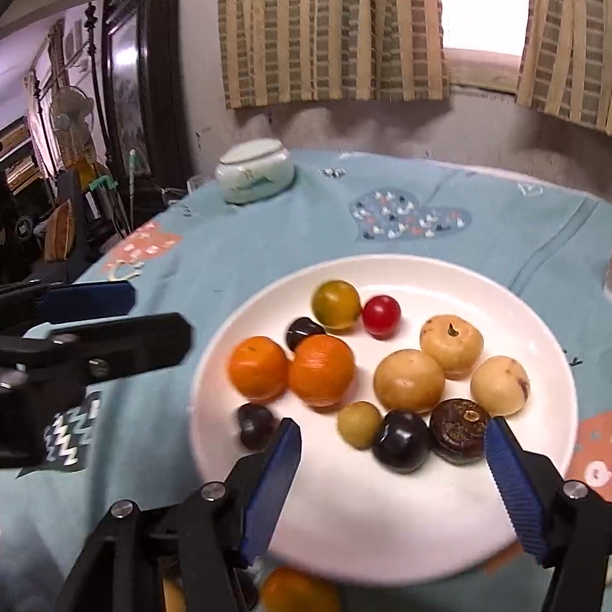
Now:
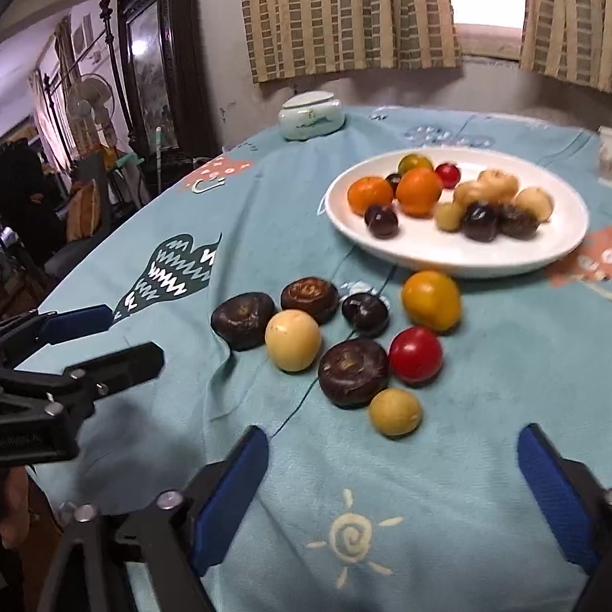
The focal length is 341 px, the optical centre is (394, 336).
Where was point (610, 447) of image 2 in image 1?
out of view
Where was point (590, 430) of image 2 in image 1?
out of view
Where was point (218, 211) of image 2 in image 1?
hidden
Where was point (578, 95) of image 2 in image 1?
[581, 139]
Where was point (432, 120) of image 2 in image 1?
[399, 179]
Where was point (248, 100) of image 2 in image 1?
[223, 126]
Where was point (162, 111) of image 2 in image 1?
[137, 133]
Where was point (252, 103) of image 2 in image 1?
[226, 130]
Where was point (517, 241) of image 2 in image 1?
[458, 466]
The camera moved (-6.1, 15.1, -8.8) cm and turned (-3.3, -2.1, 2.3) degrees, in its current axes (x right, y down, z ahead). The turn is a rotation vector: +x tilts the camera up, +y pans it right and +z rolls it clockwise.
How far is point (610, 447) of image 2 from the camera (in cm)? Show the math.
Same point in image 1: out of view, so can't triangulate
Depth by eye: about 15.7 cm
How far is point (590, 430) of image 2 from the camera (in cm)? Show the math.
Same point in image 1: out of view, so can't triangulate
Depth by eye: about 16.7 cm
